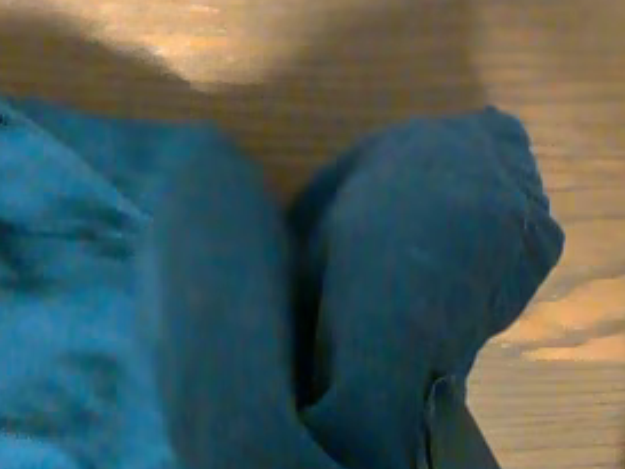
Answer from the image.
Q1. distance camera the spot at pixel (95, 396)
A1. 294 millimeters

Q2. Please give distance of the spot at pixel (323, 30) from the spot at pixel (532, 378).
A2. 170 millimeters

Q3. The spot at pixel (532, 378) is less than 220 millimeters from camera, true?
A3. no

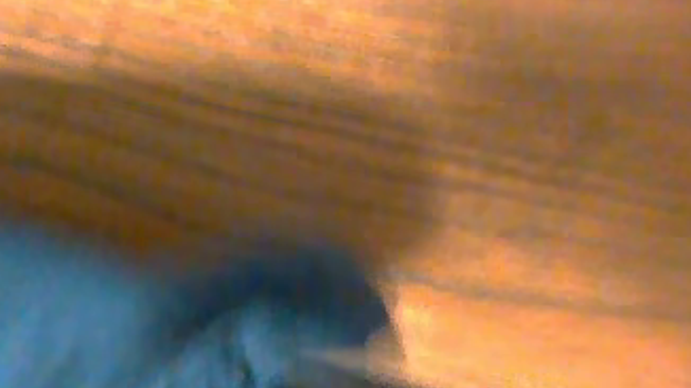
Q4. distance camera the spot at pixel (607, 149)
A4. 195 millimeters

Q5. Please give distance of the spot at pixel (607, 149) from the spot at pixel (1, 251).
A5. 172 millimeters

Q6. The spot at pixel (49, 22) is less than 100 millimeters from camera, true?
A6. no

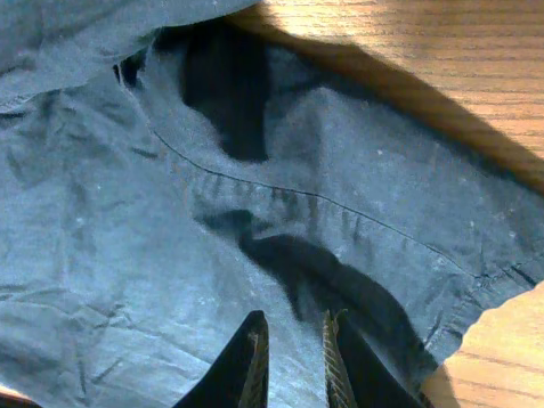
Q7. distance camera the spot at pixel (45, 304)
A7. 271 millimeters

Q8. Please give distance of the spot at pixel (45, 304) from the spot at pixel (322, 103).
A8. 247 millimeters

Q9. The spot at pixel (417, 155) is less than 90 millimeters from camera, true?
A9. no

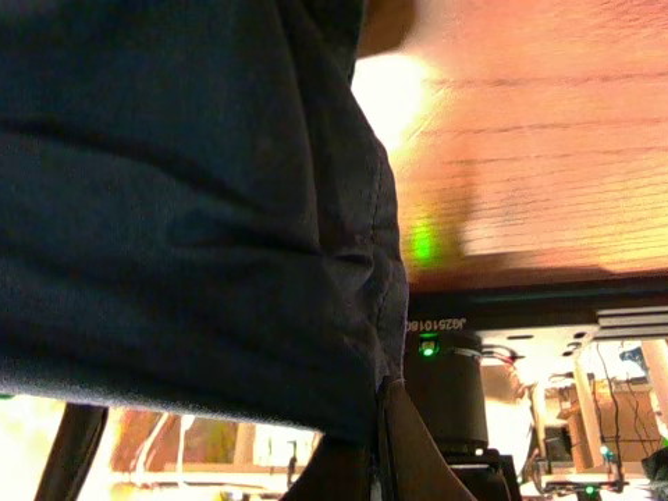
Q10. distance camera the spot at pixel (433, 343)
A10. 265 millimeters

Q11. Please give distance of the spot at pixel (448, 387) from the spot at pixel (503, 256).
A11. 80 millimeters

Q12. The spot at pixel (448, 387) is less than 320 millimeters from camera, true?
A12. yes

